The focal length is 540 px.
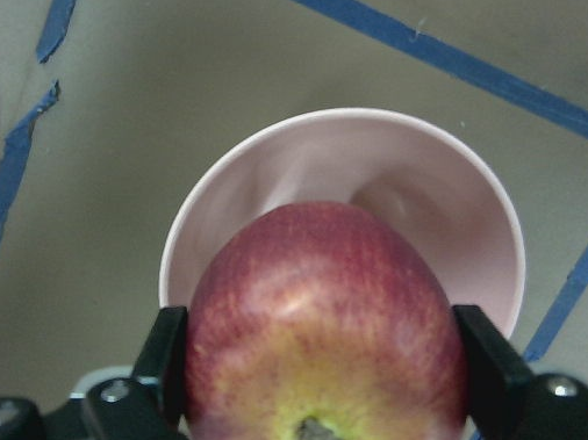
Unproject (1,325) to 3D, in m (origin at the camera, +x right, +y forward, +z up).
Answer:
(-0.124, 0.229, -0.045)

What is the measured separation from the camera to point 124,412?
0.327 feet

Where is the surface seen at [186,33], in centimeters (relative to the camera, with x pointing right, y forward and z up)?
(-4.0, 20.1, 7.0)

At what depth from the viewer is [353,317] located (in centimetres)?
12.3

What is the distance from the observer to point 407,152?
0.220 metres

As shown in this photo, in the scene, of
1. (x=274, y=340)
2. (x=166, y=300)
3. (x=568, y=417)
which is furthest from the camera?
(x=166, y=300)

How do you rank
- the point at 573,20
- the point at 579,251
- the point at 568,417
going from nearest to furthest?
the point at 568,417, the point at 573,20, the point at 579,251

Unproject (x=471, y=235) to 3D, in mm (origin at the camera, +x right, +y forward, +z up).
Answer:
(76, 237, -6)

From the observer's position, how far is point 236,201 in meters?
0.215

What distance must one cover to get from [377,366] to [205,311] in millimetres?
43

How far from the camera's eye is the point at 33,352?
0.768ft

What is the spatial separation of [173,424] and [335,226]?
0.061 metres

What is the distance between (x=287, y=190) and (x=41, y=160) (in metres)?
0.098

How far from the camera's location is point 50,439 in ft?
0.326

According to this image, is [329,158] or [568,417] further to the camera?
[329,158]

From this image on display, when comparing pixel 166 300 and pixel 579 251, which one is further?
pixel 579 251

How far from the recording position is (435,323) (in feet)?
0.424

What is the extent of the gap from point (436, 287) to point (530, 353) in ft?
0.465

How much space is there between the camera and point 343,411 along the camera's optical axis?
0.121 meters

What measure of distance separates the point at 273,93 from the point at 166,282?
0.271ft

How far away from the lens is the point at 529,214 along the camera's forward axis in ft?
0.768

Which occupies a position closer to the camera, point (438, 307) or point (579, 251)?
point (438, 307)
